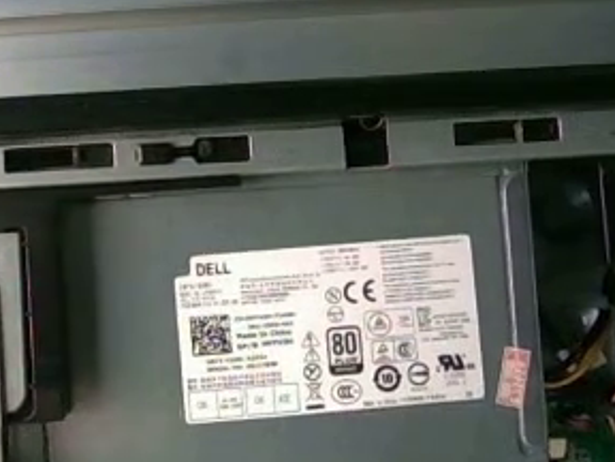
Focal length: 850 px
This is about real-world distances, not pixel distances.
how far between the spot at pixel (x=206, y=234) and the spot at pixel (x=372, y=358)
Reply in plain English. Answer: Straight-line distance, the spot at pixel (x=206, y=234) to the spot at pixel (x=372, y=358): 0.053 m.
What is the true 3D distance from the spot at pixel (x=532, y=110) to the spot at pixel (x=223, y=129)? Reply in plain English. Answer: The direct distance between the spot at pixel (x=532, y=110) and the spot at pixel (x=223, y=129) works out to 0.078 m.
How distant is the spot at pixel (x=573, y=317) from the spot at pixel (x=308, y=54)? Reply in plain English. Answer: The distance of the spot at pixel (x=308, y=54) from the spot at pixel (x=573, y=317) is about 0.163 m.
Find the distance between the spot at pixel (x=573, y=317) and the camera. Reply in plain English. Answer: The depth of the spot at pixel (x=573, y=317) is 0.387 m.
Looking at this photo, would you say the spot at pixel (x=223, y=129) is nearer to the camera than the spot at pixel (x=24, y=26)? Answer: Yes
